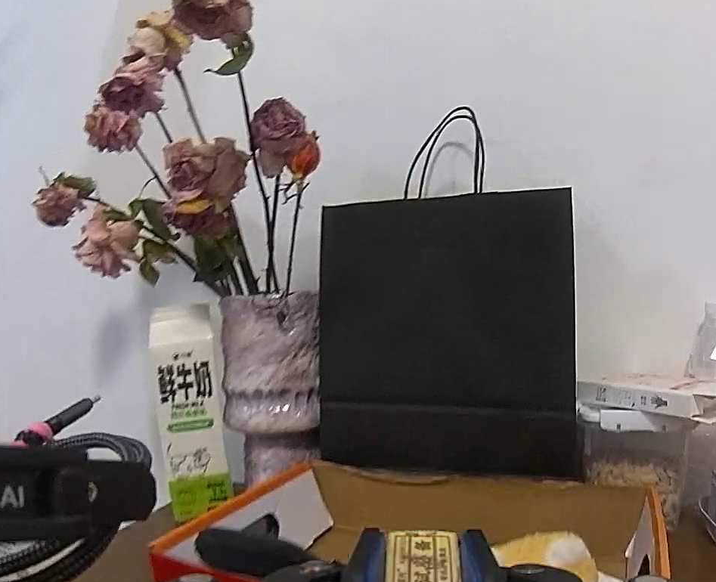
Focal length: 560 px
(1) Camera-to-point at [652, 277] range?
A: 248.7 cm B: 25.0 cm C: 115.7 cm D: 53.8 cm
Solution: D: 53.8 cm
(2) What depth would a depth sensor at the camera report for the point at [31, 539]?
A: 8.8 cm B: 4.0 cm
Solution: A: 8.8 cm
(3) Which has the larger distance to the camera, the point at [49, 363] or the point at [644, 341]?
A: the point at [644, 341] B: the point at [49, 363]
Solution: B: the point at [49, 363]
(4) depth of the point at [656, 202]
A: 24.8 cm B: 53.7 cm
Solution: B: 53.7 cm
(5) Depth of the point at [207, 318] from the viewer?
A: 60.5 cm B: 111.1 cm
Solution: A: 60.5 cm
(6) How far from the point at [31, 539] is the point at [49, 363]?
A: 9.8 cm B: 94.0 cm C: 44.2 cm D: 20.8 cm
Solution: B: 94.0 cm
